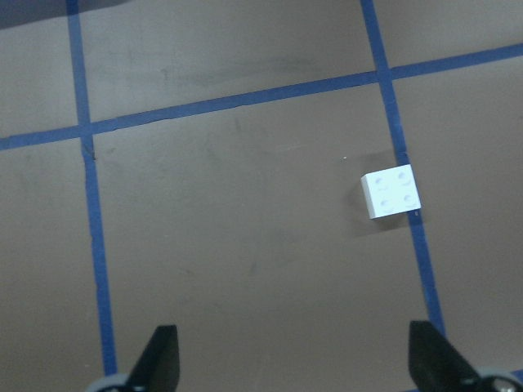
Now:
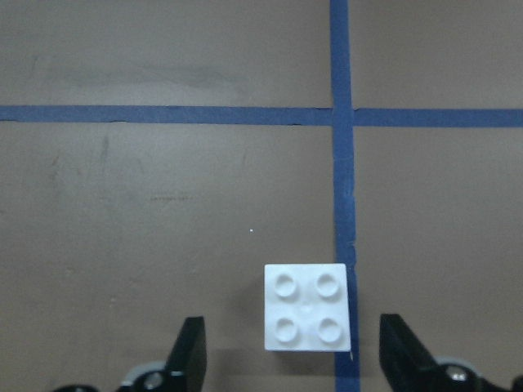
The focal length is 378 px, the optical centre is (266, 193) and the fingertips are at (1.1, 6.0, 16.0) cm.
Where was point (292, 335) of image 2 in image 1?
[391, 206]
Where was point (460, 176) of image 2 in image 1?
[462, 101]
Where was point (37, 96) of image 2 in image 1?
[177, 98]
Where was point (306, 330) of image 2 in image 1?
[397, 202]
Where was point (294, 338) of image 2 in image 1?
[391, 208]
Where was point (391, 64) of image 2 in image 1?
[407, 33]
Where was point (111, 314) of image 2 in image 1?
[275, 221]
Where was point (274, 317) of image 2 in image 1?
[378, 200]
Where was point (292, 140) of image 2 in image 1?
[355, 97]
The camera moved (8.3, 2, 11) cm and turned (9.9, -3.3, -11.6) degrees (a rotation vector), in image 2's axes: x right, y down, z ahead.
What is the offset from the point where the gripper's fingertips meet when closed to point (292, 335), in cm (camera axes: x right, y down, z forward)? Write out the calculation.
Same point in image 1: (391, 206)
Lens distortion: small
Corrected for the turn = (391, 206) rotated by (-9.9, 3.3, 11.6) degrees = (407, 302)
Shift in x = 407 − 292 = 115 px
Pixels from centre = 407 − 266 = 141 px
Depth = (focal length × move right − pixels from centre × move ahead) / shift = (378 × 8.3 − 141 × 11) / 115 = (3137.4 − 1551) / 115 = 1586.4 / 115 = 13.8 cm
Right of the camera = (x − centre x) × depth / focal length = (292 − 266) × 13.8 / 378 = 0.9 cm
Down from the camera = (y − centre y) × depth / focal length = (335 − 193) × 13.8 / 378 = 5.2 cm
From the fingertips = (right, down, depth) − fingertips = (0.9, 5.2, 13.8) − (1.1, 6.0, 16.0) = (-0.2, -0.8, -2.2) cm
Would closing now pinch that exact spot? yes
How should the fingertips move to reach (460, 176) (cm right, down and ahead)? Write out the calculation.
Same point in image 1: (462, 101)
Lens distortion: small
Corrected for the turn = (462, 101) rotated by (-9.9, 3.3, 11.6) degrees = (495, 209)
Shift in x = 495 − 460 = 35 px
Pixels from centre = 495 − 266 = 229 px
Depth = (focal length × move right − pixels from centre × move ahead) / shift = (378 × 8.3 − 229 × 11) / 35 = (3137.4 − 2519) / 35 = 618.4 / 35 = 17.7 cm
Right of the camera = (x − centre x) × depth / focal length = (460 − 266) × 17.7 / 378 = 9.1 cm
Down from the camera = (y − centre y) × depth / focal length = (176 − 193) × 17.7 / 378 = -0.8 cm
From the fingertips = (right, down, depth) − fingertips = (9.1, -0.8, 17.7) − (1.1, 6.0, 16.0) = (8.0, -6.8, 1.7) cm
Would closing now pinch that exact spot? no
